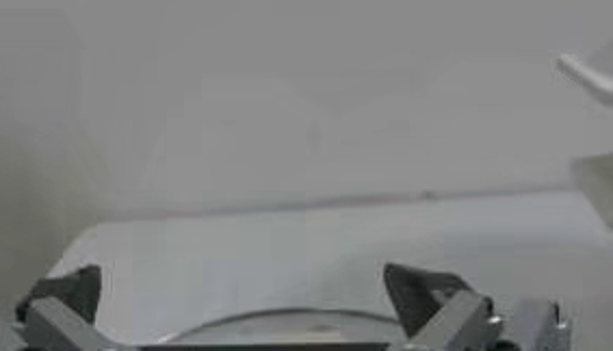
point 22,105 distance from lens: 0.70 m
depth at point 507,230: 0.64 m
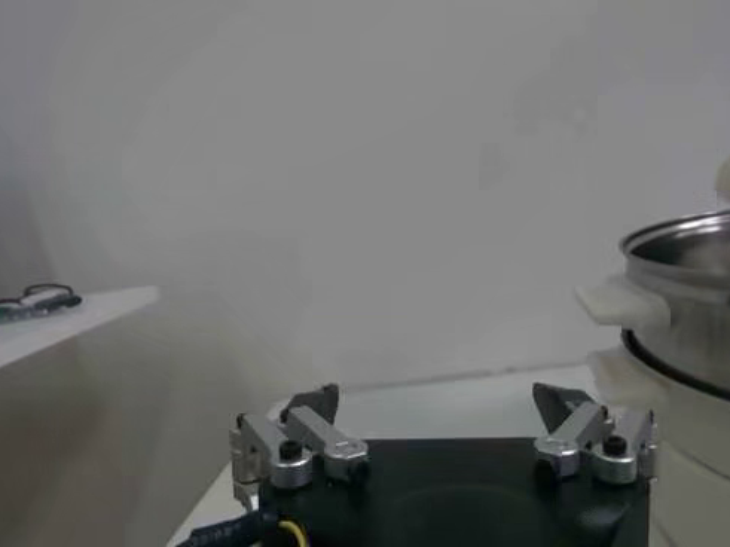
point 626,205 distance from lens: 0.62 m
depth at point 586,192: 0.62 m
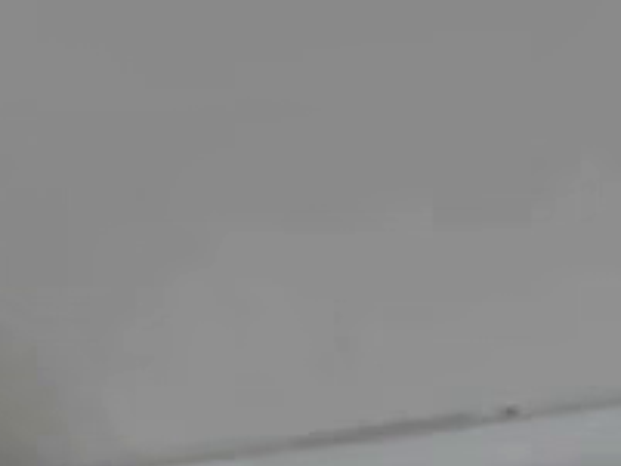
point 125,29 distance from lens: 0.67 m
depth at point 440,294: 0.70 m
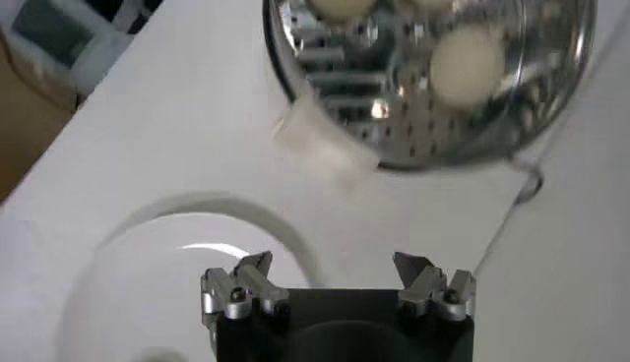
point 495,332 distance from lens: 0.52 m
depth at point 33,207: 0.40 m
